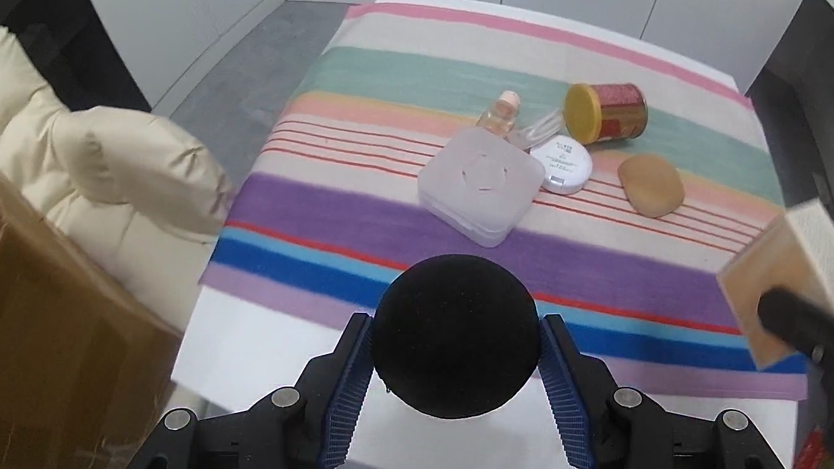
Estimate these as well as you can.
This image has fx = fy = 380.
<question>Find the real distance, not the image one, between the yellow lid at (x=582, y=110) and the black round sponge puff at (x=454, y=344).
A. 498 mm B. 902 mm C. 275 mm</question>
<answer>C</answer>
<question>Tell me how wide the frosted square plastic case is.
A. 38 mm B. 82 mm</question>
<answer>B</answer>
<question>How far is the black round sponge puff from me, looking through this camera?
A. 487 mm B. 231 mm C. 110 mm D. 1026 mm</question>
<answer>C</answer>
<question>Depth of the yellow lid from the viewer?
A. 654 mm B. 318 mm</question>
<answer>B</answer>
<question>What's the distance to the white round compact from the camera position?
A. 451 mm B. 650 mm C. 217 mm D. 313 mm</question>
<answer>D</answer>
